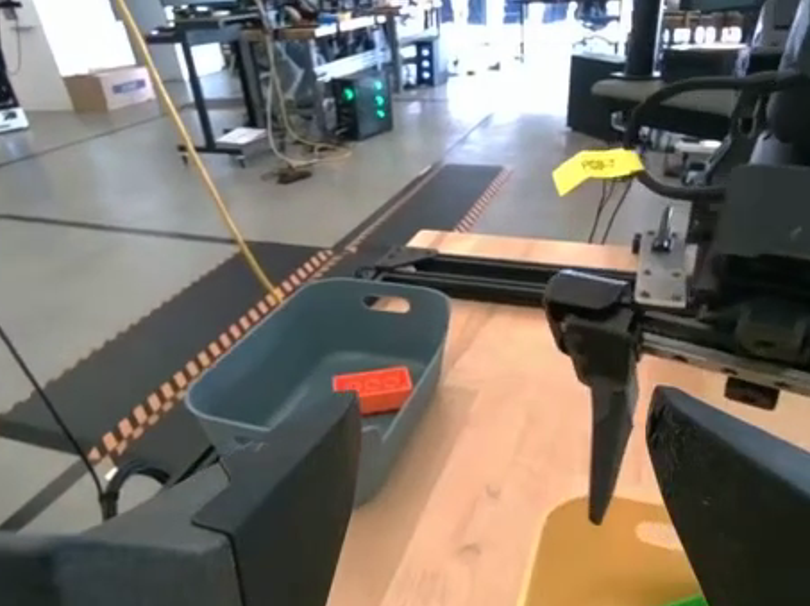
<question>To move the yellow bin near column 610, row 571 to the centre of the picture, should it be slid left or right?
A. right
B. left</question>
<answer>B. left</answer>
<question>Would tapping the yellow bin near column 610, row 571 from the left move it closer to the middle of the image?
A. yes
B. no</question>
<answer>B. no</answer>
